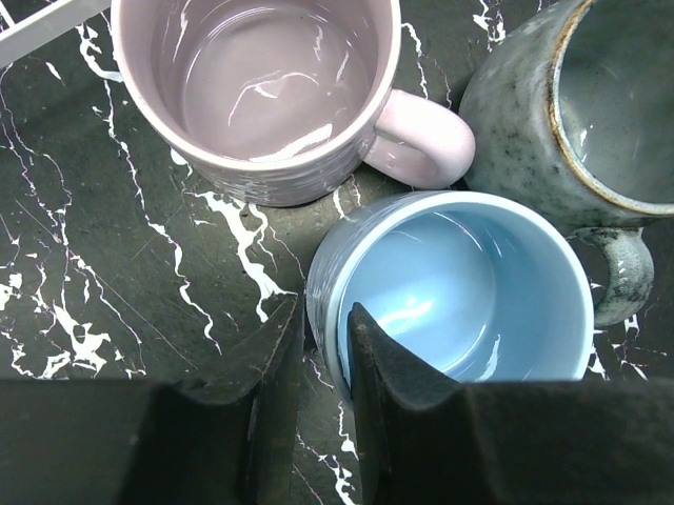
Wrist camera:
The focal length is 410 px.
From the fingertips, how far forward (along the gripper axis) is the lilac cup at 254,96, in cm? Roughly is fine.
11 cm.
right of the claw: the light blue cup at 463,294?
Yes.
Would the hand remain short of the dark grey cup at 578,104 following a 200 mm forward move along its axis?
No.
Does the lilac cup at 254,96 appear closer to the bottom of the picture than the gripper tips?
No.
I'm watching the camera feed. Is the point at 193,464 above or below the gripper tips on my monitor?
Below.
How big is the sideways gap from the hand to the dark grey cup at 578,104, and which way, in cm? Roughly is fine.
Right by 12 cm.
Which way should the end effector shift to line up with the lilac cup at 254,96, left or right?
Left.
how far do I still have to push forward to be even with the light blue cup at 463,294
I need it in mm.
33 mm.
